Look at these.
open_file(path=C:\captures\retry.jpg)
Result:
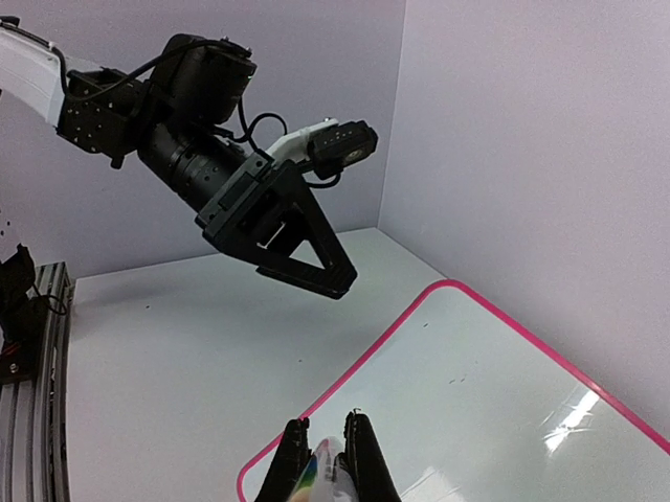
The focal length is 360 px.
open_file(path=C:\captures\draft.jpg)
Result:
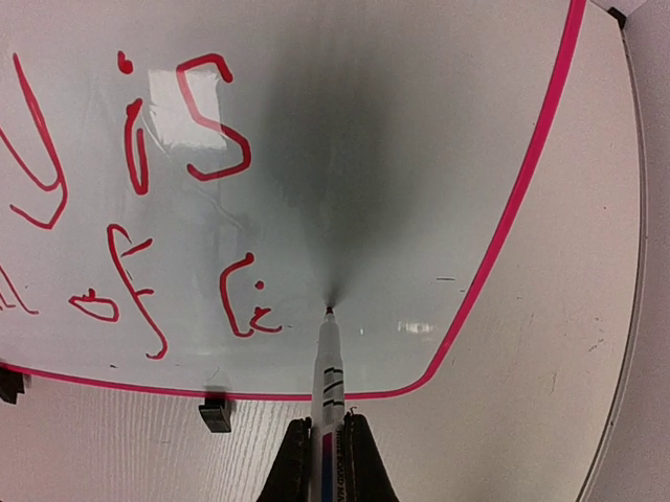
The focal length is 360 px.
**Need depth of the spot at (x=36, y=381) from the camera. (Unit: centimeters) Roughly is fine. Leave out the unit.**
20

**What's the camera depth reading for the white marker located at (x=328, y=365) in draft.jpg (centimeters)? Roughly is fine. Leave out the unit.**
12

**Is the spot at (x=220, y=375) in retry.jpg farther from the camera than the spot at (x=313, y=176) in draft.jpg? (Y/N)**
Y

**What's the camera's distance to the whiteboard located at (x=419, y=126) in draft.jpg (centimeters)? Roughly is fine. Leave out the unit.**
11

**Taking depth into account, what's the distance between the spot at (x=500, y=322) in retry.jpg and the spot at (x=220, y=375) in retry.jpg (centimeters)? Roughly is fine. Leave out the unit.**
36

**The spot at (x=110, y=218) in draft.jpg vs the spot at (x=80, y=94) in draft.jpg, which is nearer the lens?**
spot at (x=80, y=94) in draft.jpg

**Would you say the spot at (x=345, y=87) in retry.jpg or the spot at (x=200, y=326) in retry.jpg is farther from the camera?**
spot at (x=345, y=87) in retry.jpg

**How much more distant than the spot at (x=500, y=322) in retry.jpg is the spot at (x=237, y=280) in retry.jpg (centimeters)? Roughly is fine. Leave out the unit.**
41

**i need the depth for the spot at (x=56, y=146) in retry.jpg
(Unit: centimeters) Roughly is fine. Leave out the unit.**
49

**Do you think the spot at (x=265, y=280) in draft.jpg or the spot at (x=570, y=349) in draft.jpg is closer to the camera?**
spot at (x=265, y=280) in draft.jpg

